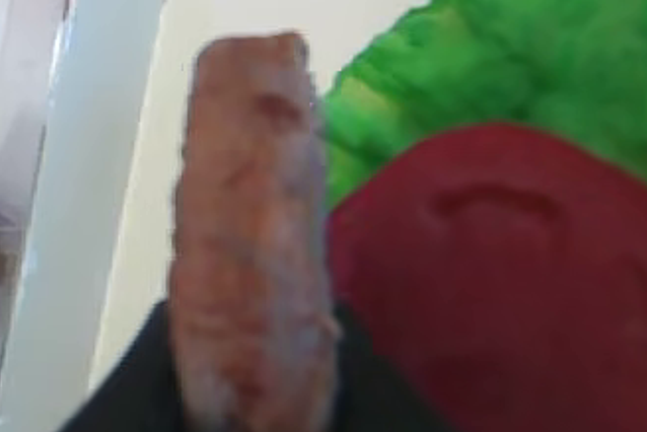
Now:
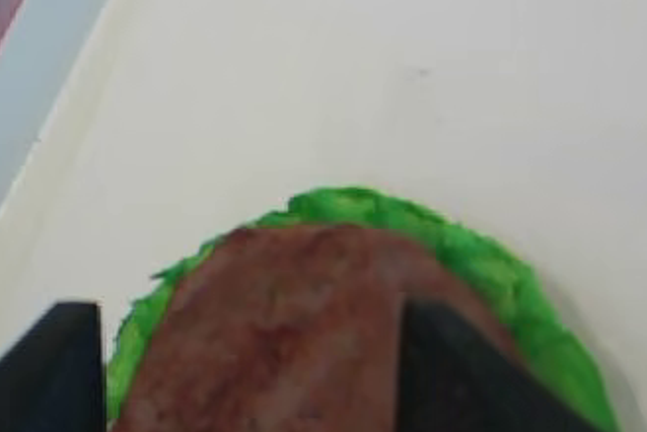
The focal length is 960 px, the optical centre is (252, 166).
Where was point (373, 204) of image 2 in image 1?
out of view
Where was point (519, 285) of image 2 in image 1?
out of view
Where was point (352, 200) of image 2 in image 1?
out of view
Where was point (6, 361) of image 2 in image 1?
on the gripper
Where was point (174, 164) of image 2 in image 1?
out of view
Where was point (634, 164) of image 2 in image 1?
out of view
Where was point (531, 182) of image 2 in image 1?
out of view
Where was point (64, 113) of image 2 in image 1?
out of view
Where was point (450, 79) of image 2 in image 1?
out of view
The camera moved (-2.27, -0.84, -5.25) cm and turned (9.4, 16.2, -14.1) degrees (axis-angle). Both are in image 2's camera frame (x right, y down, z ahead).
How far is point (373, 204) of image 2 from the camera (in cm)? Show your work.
In image 1: out of view, so can't triangulate
Depth ≈ 22.3 cm
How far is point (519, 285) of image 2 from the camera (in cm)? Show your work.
In image 1: out of view, so can't triangulate
Depth ≈ 20.3 cm
